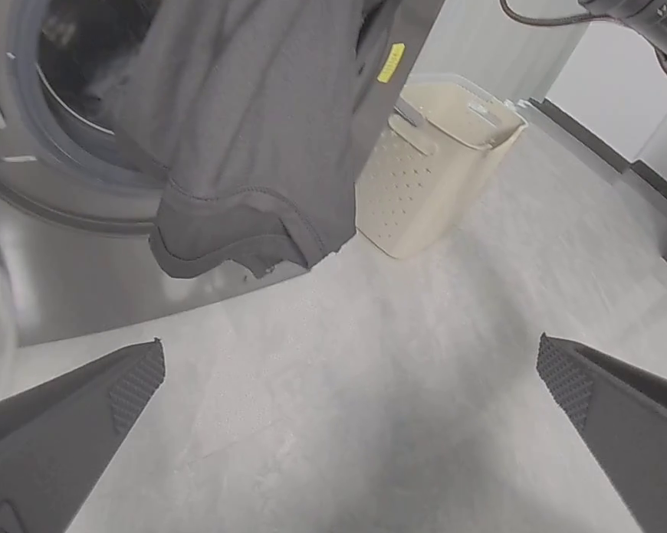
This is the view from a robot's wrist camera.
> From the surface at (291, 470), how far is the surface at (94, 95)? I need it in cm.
58.8
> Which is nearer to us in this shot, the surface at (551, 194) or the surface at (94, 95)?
surface at (94, 95)
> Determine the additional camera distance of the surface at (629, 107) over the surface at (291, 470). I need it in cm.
125.1
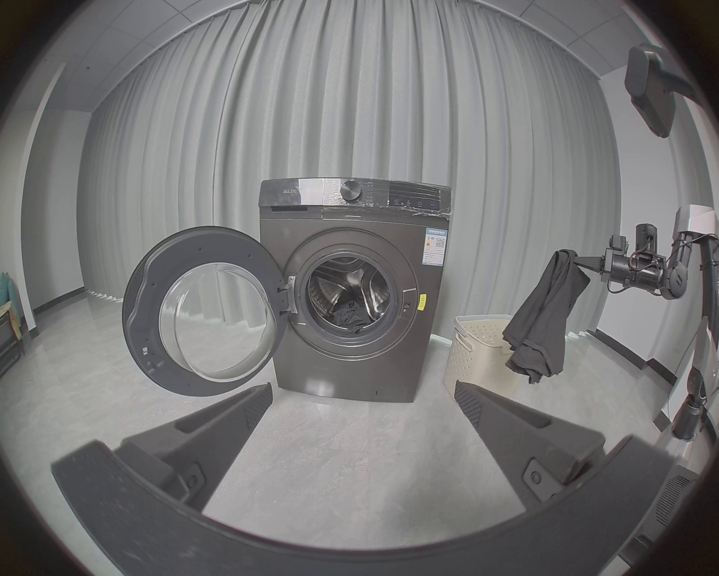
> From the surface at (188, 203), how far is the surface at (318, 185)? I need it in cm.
118.2
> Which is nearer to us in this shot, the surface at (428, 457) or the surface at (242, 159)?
surface at (428, 457)
